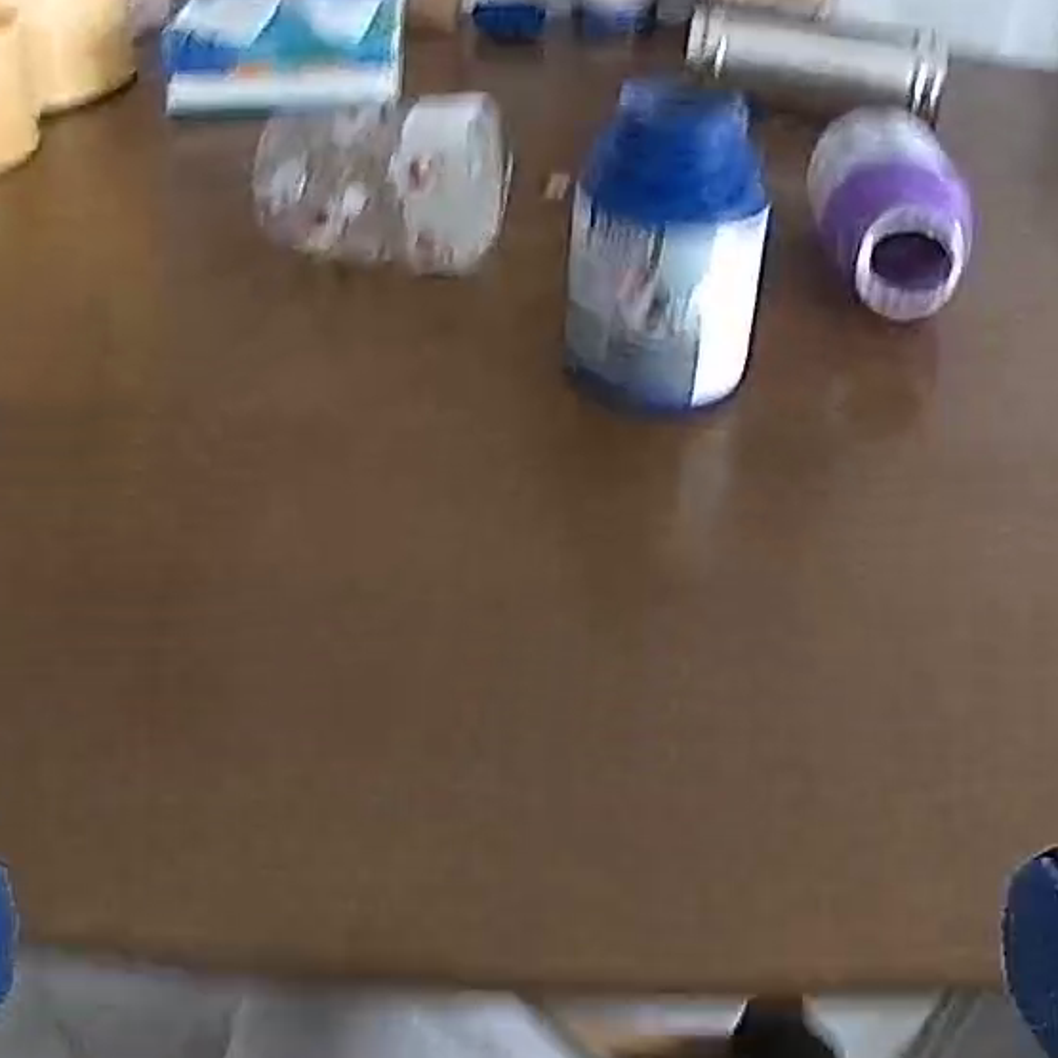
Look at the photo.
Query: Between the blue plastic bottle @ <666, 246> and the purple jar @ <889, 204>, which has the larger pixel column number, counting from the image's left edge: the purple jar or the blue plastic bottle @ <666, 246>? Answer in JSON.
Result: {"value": "the purple jar"}
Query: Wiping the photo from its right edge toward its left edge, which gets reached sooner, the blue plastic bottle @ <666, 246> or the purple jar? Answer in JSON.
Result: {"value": "the purple jar"}
